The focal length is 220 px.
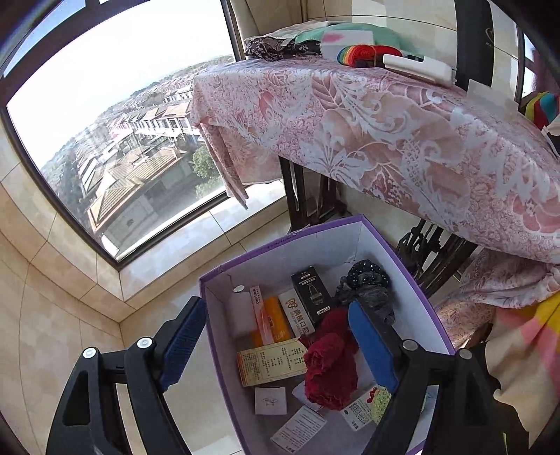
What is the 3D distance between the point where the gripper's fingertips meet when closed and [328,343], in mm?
119

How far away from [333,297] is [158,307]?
33.46 inches

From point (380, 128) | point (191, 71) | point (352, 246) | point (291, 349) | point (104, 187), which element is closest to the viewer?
point (380, 128)

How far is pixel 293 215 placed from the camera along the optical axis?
75.7 cm

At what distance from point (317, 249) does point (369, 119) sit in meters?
0.187

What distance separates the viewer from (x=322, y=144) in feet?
0.777

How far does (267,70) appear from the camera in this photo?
22.8cm

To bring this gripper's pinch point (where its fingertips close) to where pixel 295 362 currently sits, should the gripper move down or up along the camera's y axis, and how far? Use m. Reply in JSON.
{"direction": "down", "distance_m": 0.113}

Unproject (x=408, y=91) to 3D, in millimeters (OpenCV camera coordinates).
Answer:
(105, -120, 117)

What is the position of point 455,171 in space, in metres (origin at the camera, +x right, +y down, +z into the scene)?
(0.141, -0.056, 0.120)

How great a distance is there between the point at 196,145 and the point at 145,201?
0.340 metres

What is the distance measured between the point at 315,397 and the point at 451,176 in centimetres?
23.4

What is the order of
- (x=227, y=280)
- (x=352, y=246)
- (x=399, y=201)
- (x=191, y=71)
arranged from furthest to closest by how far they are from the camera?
(x=191, y=71)
(x=352, y=246)
(x=227, y=280)
(x=399, y=201)

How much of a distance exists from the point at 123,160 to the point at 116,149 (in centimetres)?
5.7

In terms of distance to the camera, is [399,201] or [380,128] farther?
[399,201]

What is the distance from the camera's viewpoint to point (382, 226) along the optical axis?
0.794 metres

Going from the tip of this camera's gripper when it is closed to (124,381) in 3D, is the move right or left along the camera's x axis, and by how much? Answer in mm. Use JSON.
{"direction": "left", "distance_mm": 56}

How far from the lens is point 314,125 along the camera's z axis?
0.753 ft

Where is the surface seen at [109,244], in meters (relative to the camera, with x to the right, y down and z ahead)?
(-0.817, 0.012, 0.818)

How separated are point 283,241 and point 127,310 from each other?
94.6cm

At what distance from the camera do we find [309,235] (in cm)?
28.0

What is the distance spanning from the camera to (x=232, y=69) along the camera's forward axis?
0.306 meters

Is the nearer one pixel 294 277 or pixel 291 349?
pixel 291 349

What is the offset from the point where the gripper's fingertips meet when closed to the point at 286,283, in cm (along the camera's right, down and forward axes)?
(1.4, 2.9, 19.7)

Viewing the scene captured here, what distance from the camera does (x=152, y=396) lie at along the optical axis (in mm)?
43

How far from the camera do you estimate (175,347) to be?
0.230 feet

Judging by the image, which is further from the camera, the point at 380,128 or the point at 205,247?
the point at 205,247
